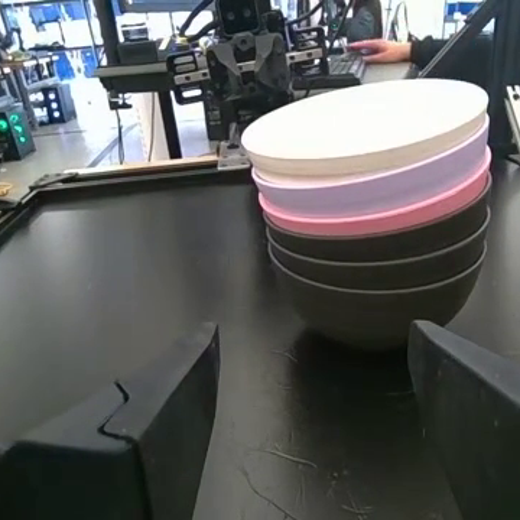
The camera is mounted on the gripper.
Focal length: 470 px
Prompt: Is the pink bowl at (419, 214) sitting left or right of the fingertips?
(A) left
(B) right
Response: (B) right

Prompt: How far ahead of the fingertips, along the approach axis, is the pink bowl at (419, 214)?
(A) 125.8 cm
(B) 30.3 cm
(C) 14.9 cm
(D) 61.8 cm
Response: (C) 14.9 cm

